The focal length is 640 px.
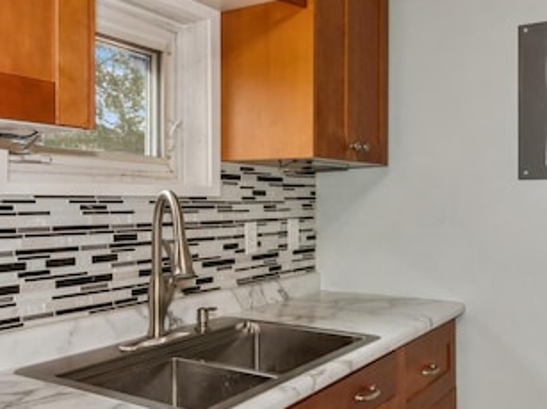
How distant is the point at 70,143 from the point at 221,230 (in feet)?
2.02

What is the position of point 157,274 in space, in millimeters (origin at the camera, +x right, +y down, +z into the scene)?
(-304, 184, 1661)

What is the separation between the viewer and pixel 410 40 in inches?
95.8

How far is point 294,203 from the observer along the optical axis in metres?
2.51

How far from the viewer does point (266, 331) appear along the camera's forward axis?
1920mm

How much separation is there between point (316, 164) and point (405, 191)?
0.39m

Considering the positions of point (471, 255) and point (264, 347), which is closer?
point (264, 347)

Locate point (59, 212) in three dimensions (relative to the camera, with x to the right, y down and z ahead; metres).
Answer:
(-0.52, 0.02, 1.54)

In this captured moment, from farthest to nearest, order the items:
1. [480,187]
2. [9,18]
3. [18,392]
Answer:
[480,187], [18,392], [9,18]

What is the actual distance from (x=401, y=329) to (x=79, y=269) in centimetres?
91

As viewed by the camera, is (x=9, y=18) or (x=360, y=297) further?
(x=360, y=297)

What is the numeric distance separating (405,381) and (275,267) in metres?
0.69

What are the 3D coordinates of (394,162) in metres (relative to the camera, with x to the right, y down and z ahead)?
(0.46, -0.16, 2.48)

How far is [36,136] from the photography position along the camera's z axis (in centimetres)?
121

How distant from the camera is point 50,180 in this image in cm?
151

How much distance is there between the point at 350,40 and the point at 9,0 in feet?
4.45

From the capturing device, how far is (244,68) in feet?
6.72

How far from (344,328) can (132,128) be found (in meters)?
0.86

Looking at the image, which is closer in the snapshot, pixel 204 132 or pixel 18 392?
pixel 18 392

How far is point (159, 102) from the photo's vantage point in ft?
6.52

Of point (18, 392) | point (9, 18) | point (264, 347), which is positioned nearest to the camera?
point (9, 18)

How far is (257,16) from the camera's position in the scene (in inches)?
79.2

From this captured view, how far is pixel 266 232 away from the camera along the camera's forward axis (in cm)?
233
